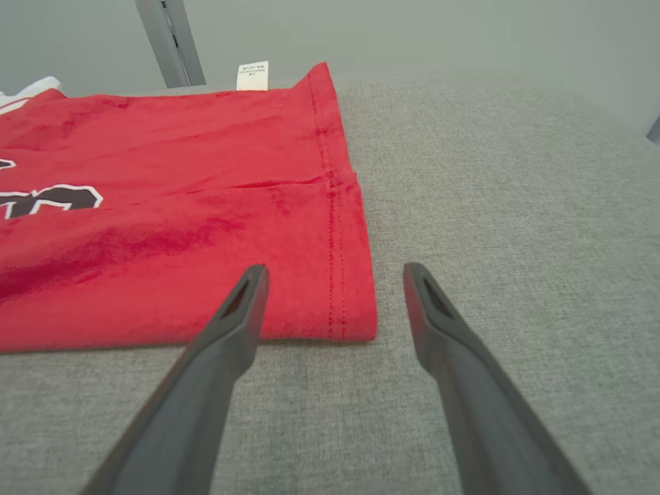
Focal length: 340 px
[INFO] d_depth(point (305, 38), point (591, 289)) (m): 0.429
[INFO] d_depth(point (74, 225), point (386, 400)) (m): 0.038
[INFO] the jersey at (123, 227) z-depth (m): 0.155
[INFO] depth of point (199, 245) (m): 0.162
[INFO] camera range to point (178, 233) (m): 0.160
